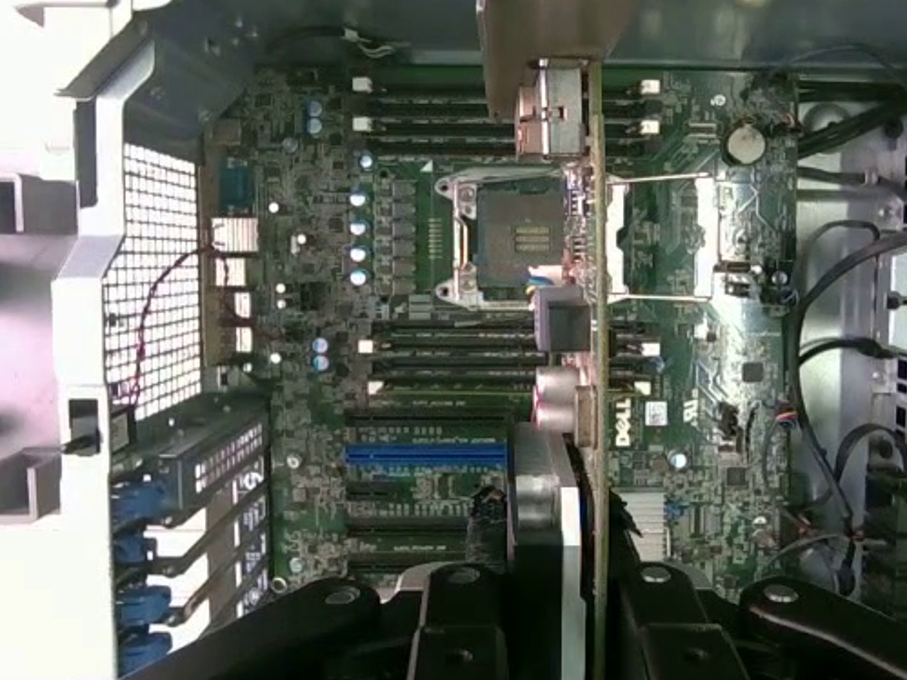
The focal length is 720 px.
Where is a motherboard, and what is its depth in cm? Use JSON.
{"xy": [411, 244], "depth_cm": 38.1}
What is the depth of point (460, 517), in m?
0.391
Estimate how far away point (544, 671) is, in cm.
11.2
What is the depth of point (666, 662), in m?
0.082
